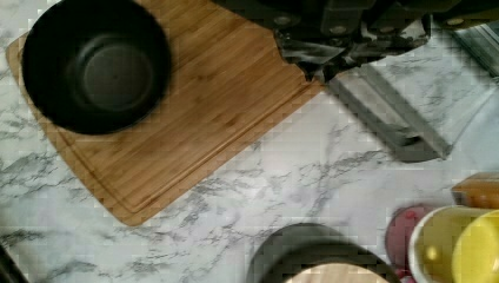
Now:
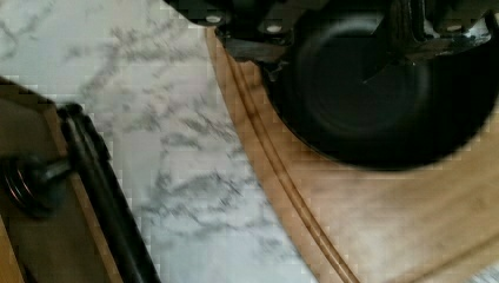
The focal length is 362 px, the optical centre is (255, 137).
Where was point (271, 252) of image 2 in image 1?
[76, 195]
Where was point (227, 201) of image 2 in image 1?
[44, 169]
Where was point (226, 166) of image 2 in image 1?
[39, 147]
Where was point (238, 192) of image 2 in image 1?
[51, 162]
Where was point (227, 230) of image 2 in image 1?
[47, 188]
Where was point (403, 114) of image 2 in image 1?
[143, 94]
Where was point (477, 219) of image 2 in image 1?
[196, 151]
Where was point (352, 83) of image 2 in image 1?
[109, 78]
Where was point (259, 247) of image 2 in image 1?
[69, 194]
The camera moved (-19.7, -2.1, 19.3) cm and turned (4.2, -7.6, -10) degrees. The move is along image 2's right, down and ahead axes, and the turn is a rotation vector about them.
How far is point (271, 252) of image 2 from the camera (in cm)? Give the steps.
Same point in image 1: (76, 195)
Lens distortion: small
Corrected for the turn = (76, 195) rotated by (-4.2, 7.6, 10) degrees = (122, 192)
Disparity in x = 122 − 271 = -149 px
Pixels from centre = 122 − 255 = -133 px
Depth = (focal length × move right − pixels from centre × move ahead) ÷ disparity = (362 × (-19.7) − (-133) × 19.3) ÷ (-149) = (-7131.4 − (-2566.9)) ÷ (-149) = -4564.5 ÷ (-149) = 30.6 cm
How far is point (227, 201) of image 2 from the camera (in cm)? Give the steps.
Same point in image 1: (44, 169)
Lens distortion: small
Corrected for the turn = (44, 169) rotated by (-4.2, 7.6, 10) degrees = (99, 162)
Disparity in x = 99 − 227 = -128 px
Pixels from centre = 99 − 255 = -156 px
Depth = (focal length × move right − pixels from centre × move ahead) ÷ disparity = (362 × (-19.7) − (-156) × 19.3) ÷ (-128) = (-7131.4 − (-3010.8)) ÷ (-128) = -4120.6 ÷ (-128) = 32.2 cm
